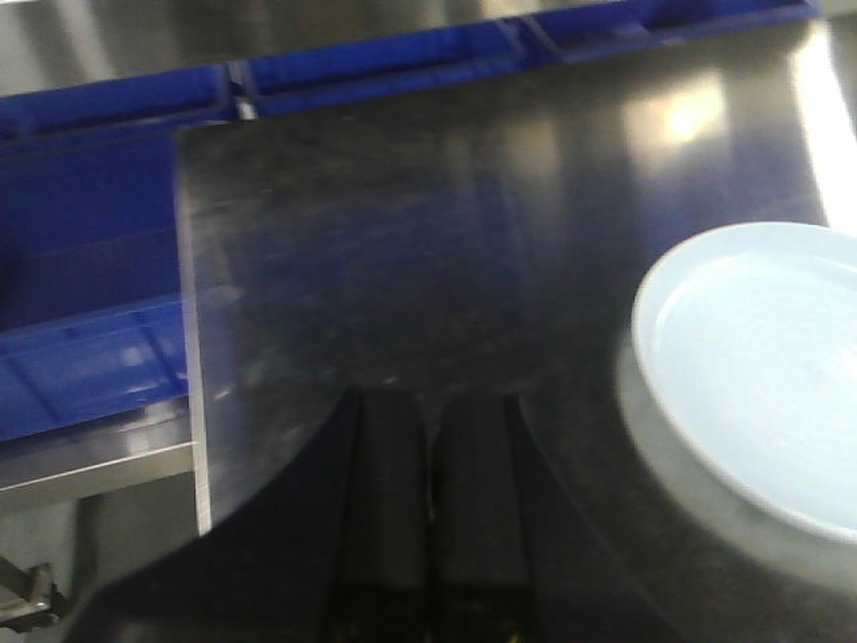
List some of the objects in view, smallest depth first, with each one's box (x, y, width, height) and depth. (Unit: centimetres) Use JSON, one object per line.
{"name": "white plate", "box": [632, 222, 225, 319], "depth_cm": 34.0}
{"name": "blue plastic crate", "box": [0, 296, 187, 145], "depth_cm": 70.6}

